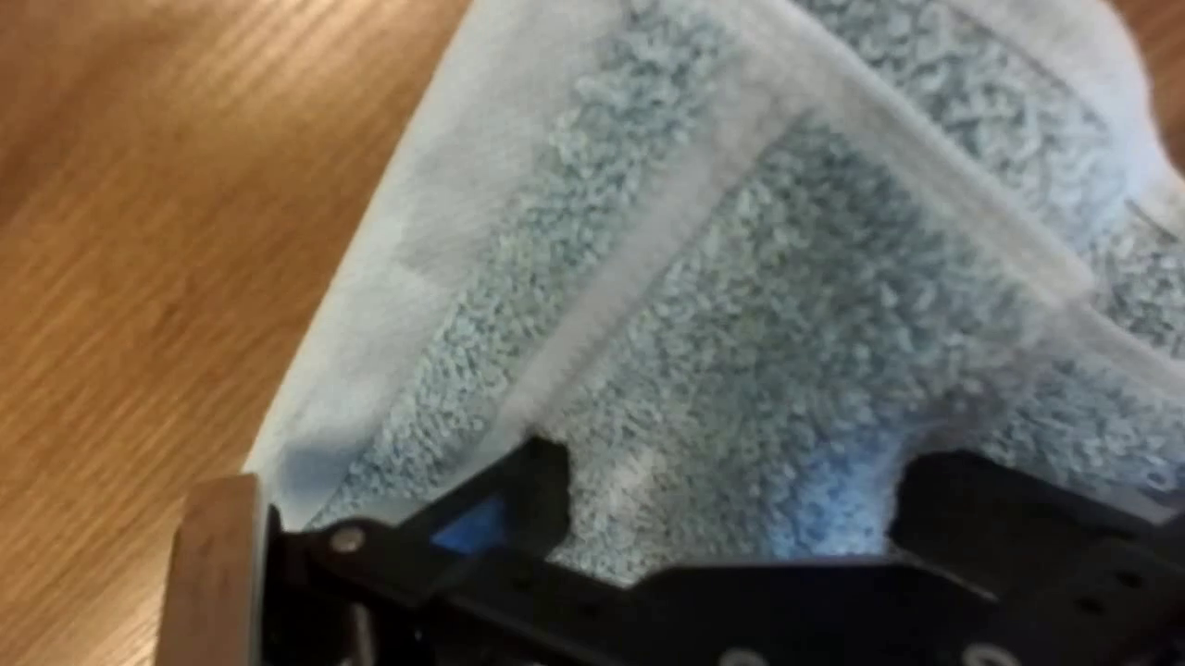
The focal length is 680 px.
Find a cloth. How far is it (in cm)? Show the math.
Position in the image: (742, 232)
Opposite edges: (329, 290), (1107, 290)
Size in pixels = 1107 - 329 = 778 px
True size ~ 13.3 cm
Depth = focal length * true size / size in pixels = 680 * 13.3 / 778 = 11.6 cm
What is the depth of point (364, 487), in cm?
14.1
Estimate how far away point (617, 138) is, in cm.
11.2
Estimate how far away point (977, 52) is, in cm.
10.2
